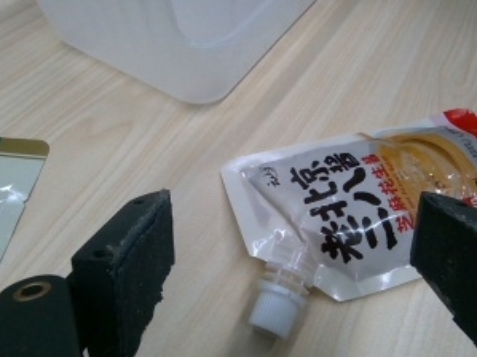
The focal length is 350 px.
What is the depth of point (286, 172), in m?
0.184
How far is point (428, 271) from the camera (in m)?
0.091
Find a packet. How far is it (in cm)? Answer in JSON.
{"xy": [323, 195], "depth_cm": 16.7}
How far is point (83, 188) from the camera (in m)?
0.177
